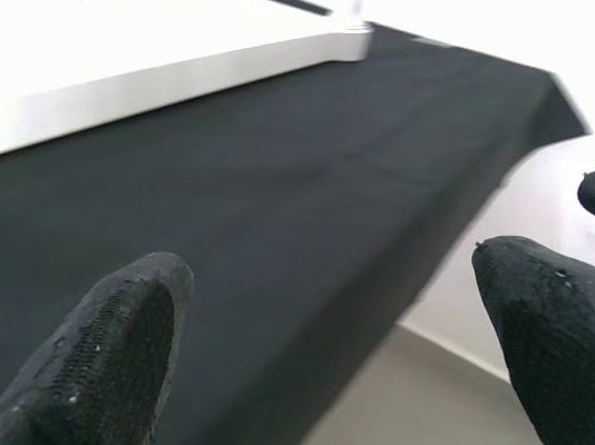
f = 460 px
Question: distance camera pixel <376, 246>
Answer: About 10.7 inches

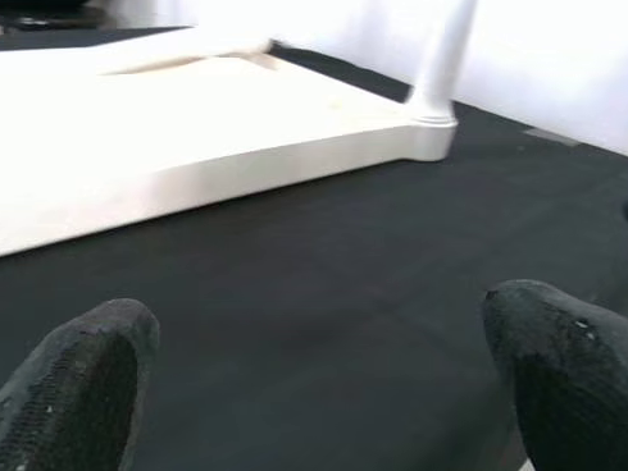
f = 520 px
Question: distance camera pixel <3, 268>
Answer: About 10.7 inches

